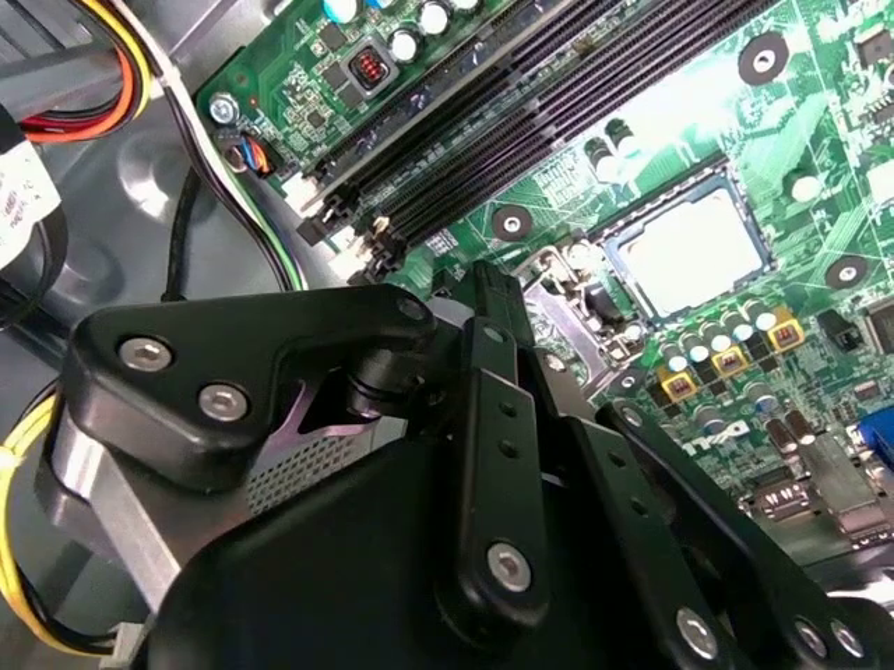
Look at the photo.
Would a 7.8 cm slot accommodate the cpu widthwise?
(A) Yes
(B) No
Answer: A
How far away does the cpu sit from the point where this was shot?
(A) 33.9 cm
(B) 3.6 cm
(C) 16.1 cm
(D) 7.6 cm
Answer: C
